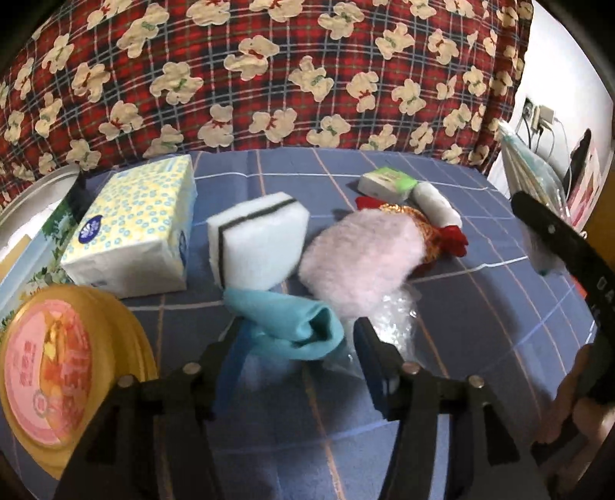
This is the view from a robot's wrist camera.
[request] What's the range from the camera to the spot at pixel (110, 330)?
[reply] Close to 7.7 centimetres.
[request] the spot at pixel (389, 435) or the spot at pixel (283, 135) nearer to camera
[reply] The spot at pixel (389, 435), by the look of it.
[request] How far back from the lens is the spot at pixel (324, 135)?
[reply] It's about 36.5 centimetres away.
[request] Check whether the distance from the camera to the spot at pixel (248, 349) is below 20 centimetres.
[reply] yes
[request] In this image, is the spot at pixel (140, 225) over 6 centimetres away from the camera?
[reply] yes
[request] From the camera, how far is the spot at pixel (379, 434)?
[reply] Maybe 9.9 centimetres.
